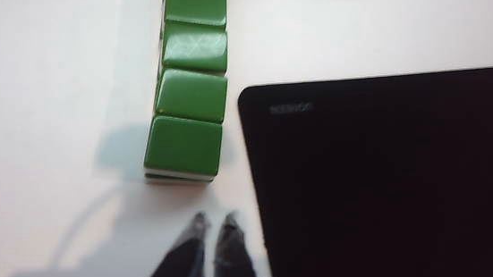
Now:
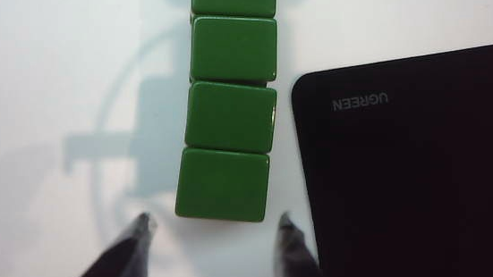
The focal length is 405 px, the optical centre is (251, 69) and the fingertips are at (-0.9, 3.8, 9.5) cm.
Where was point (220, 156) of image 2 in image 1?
[184, 123]
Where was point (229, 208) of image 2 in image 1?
[189, 163]
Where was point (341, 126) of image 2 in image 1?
[277, 126]
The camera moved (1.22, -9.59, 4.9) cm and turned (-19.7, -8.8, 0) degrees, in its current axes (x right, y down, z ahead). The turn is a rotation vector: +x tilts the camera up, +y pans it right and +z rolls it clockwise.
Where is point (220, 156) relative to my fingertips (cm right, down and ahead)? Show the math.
Match in image 1: (184, 123)
Lens distortion: small
Without the rotation = (184, 123) rotated by (19.7, 8.8, 0) degrees = (247, -18)
Parallax in y = -18 − 156 = -174 px
Pixels from centre = -18 − 69 = -87 px
Depth = (focal length × move down − pixels from centre × move ahead) ÷ parallax = (405 × (-9.59) − (-87) × 4.9) ÷ (-174) = (-3883.95 − (-426.3)) ÷ (-174) = -3457.65 ÷ (-174) = 19.9 cm
Right of the camera = (x − centre x) × depth ÷ focal length = (220 − 251) × 19.9 ÷ 405 = -1.5 cm
Down from the camera = (y − centre y) × depth ÷ focal length = (156 − 69) × 19.9 ÷ 405 = 4.3 cm
Offset = (right, down, depth) − fingertips = (-1.5, 4.3, 19.9) − (-0.9, 3.8, 9.5) = (-0.6, 0.5, 10.4) cm
Between the fingers? no
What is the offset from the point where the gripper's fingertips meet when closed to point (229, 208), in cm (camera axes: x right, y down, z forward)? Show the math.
Match in image 1: (189, 163)
Lens distortion: small
Without the rotation = (189, 163) rotated by (19.7, 8.8, 0) degrees = (253, 21)
Parallax in y = 21 − 208 = -187 px
Pixels from centre = 21 − 69 = -48 px
Depth = (focal length × move down − pixels from centre × move ahead) ÷ parallax = (405 × (-9.59) − (-48) × 4.9) ÷ (-187) = (-3883.95 − (-235.2)) ÷ (-187) = -3648.75 ÷ (-187) = 19.5 cm
Right of the camera = (x − centre x) × depth ÷ focal length = (229 − 251) × 19.5 ÷ 405 = -1.1 cm
Down from the camera = (y − centre y) × depth ÷ focal length = (208 − 69) × 19.5 ÷ 405 = 6.7 cm
Offset = (right, down, depth) − fingertips = (-1.1, 6.7, 19.5) − (-0.9, 3.8, 9.5) = (-0.2, 2.9, 10.0) cm
Between the fingers? no
